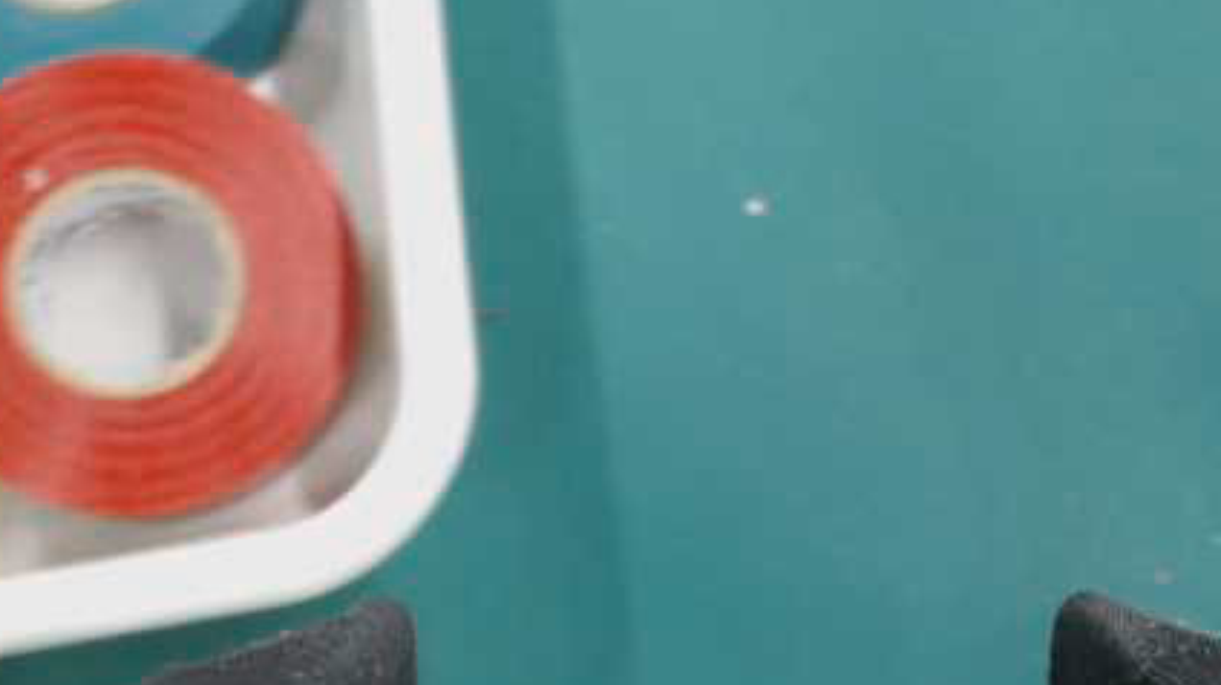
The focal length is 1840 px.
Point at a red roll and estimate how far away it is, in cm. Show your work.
Position in the image: (76, 125)
Endpoints: (126, 56), (126, 513)
Size in the image = 513 − 56 = 457 px
Actual size ≈ 7.4 cm
Distance from the camera = focal length × actual size / size in the image = 1840 × 7.4 / 457 = 29.8 cm
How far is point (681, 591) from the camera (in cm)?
29.7
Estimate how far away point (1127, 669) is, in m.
0.132
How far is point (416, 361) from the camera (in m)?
0.270
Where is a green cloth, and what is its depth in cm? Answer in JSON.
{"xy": [966, 254], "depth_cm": 30.2}
